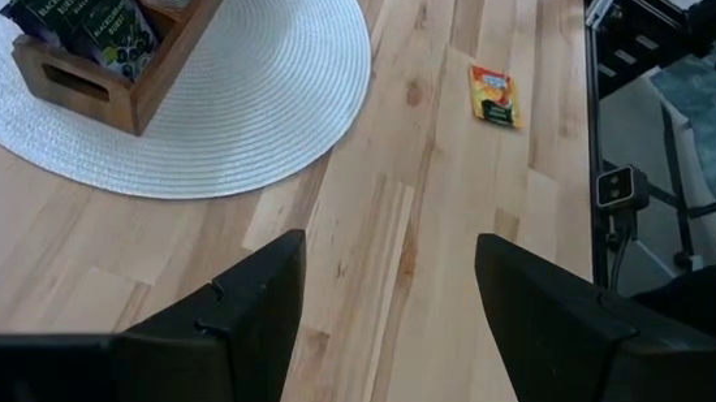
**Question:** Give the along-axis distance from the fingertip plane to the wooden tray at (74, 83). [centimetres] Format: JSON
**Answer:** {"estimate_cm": 20}

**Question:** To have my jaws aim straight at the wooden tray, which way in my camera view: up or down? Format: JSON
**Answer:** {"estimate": "up"}

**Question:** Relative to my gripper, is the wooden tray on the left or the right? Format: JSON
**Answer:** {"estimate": "left"}

